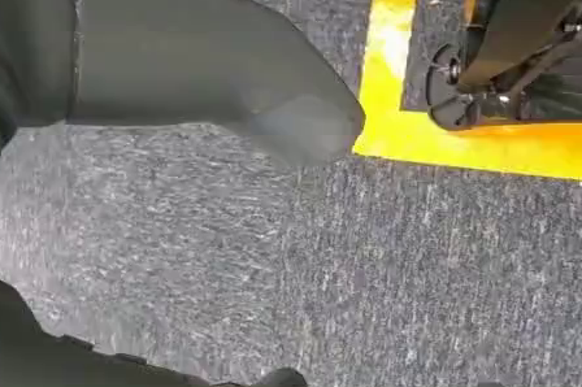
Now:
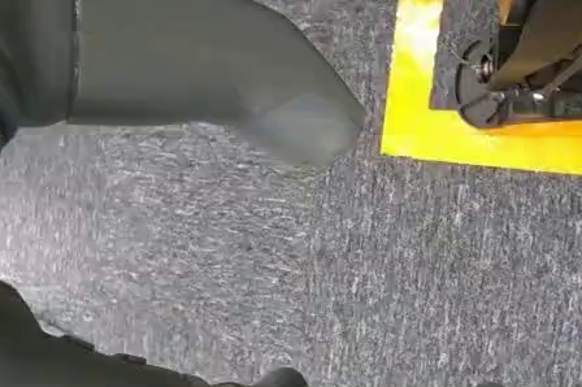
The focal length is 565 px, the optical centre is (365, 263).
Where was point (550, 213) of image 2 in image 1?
[515, 213]
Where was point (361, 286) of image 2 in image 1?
[331, 284]
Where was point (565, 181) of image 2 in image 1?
[530, 182]
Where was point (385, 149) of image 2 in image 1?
[356, 149]
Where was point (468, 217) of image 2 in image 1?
[436, 216]
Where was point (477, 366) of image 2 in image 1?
[444, 363]
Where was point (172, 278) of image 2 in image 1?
[142, 275]
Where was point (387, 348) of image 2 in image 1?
[356, 345]
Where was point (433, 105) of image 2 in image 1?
[404, 106]
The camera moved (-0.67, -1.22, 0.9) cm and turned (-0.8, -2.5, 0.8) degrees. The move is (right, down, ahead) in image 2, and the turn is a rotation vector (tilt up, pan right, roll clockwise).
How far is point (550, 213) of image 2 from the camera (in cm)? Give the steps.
Same point in image 1: (515, 213)
Lens distortion: small
Corrected for the turn = (515, 213) rotated by (0.8, 2.5, -0.8) degrees = (541, 202)
Shift in y = 202 - 213 = -11 px
Pixels from centre = 202 - 263 = -61 px
Depth = (focal length · move down - pixels from centre · move ahead) / shift = (565 · (-1.22) - (-61) · 0.9) / (-11) = (-689.3 - (-54.9)) / (-11) = -634.4 / (-11) = 57.7 cm
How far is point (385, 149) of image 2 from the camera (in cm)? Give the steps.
Same point in image 1: (356, 149)
Lens distortion: small
Corrected for the turn = (356, 149) rotated by (0.8, 2.5, -0.8) degrees = (379, 141)
Shift in y = 141 - 149 = -8 px, too small to triangulate
Depth by eye ≈ 68.7 cm
